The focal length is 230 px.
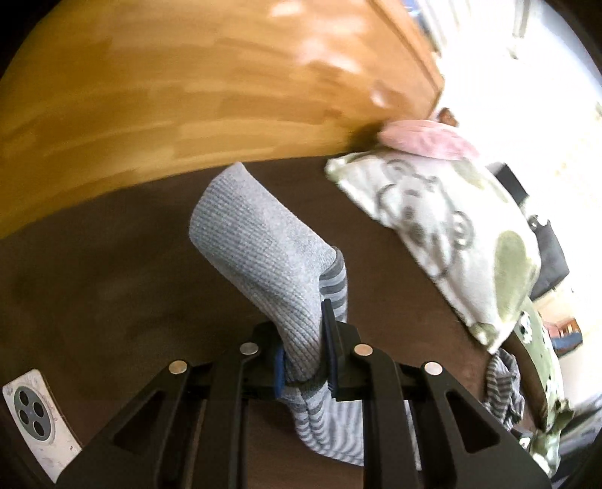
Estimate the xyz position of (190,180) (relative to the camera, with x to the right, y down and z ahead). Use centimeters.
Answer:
(-15.3, -9.7, 28.5)

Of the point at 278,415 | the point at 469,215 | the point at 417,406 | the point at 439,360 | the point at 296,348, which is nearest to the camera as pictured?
the point at 417,406

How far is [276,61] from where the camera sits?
0.275m

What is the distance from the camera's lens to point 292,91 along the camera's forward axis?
33.4 cm

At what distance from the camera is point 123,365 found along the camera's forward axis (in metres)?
0.135

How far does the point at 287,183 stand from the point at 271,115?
12.8cm

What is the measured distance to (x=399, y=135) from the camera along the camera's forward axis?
1.503 feet

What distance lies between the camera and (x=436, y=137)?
416 mm

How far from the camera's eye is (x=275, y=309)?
0.313 ft

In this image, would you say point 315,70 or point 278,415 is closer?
point 278,415

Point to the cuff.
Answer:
(260, 240)

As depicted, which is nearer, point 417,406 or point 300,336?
point 417,406

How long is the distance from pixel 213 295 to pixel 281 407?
0.424 feet

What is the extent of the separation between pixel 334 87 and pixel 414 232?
347mm

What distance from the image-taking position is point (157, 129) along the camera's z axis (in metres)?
0.228

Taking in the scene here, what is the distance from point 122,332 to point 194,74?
317mm

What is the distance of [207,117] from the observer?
270 millimetres

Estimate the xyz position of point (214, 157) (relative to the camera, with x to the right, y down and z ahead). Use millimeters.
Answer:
(-132, -142, 316)

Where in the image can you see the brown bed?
(94, 285)
